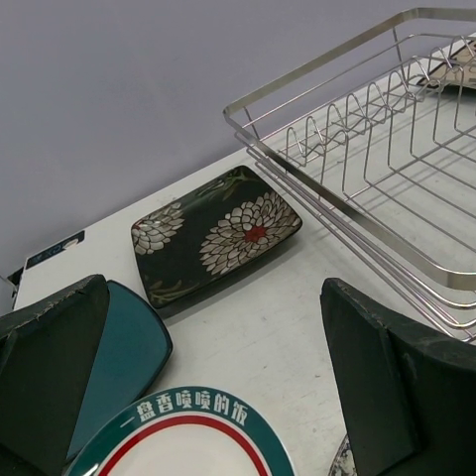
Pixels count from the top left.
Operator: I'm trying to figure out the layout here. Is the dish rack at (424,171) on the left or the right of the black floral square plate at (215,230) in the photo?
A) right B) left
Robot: A
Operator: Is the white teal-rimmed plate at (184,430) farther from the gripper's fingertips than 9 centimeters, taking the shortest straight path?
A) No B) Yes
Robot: B
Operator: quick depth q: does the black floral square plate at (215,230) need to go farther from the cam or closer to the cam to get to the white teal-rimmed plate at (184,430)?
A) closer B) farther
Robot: A
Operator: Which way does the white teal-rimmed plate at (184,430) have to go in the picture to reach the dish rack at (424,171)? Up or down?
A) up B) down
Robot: A
